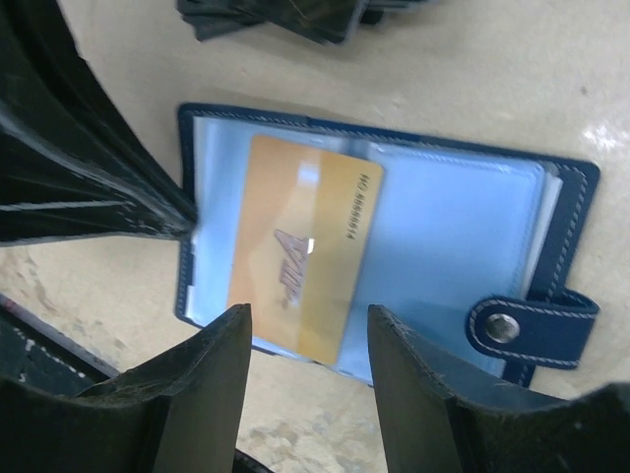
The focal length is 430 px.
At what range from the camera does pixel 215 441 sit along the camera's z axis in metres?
0.091

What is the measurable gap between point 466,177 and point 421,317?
5.3 cm

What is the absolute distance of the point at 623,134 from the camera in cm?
13.1

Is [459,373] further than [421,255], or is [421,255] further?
[421,255]

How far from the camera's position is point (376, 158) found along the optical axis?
0.513 ft

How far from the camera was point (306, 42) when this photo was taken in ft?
0.560

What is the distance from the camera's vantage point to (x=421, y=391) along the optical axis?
0.246ft

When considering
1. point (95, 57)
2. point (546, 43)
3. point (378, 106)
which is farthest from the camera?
point (95, 57)

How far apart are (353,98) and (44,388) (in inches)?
11.25

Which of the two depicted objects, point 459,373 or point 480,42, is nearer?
point 459,373

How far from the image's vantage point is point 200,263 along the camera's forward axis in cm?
19.9

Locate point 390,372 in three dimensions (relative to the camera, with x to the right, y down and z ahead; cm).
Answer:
(1.8, 3.3, 10.1)

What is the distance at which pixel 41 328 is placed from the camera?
28.7 cm

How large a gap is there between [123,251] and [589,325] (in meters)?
0.221

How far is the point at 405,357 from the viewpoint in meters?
0.094

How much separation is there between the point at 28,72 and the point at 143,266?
0.138 m

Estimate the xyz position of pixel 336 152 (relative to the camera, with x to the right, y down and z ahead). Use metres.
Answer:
(0.008, -0.031, 0.161)

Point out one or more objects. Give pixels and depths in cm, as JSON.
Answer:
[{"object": "gold-yellow VIP card", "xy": [301, 246], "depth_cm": 17.3}]
